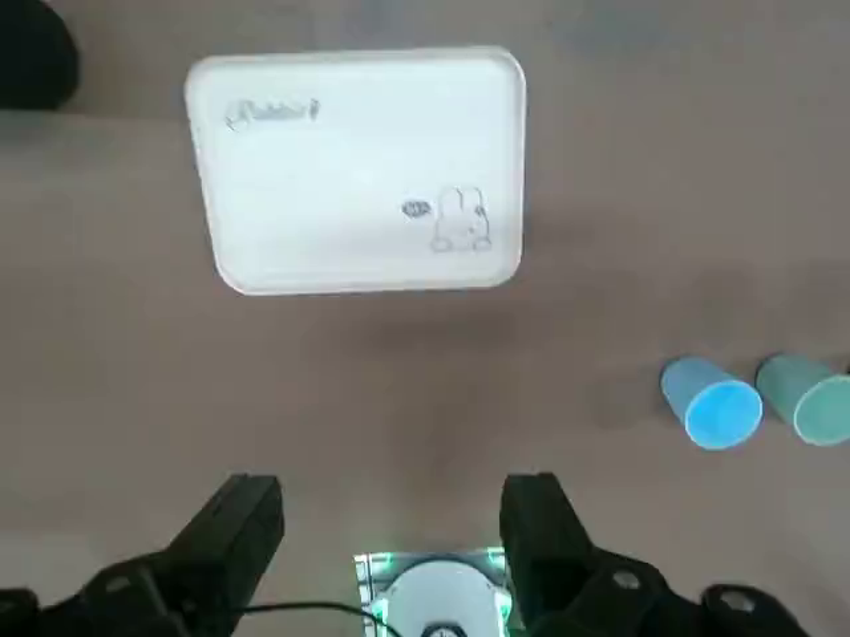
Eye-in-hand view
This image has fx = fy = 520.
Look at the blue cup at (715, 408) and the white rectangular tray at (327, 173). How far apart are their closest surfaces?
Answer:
0.206m
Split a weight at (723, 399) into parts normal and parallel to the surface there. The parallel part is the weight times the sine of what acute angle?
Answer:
8 deg
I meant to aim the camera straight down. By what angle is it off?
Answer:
20 deg
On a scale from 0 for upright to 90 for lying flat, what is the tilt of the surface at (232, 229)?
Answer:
88 deg
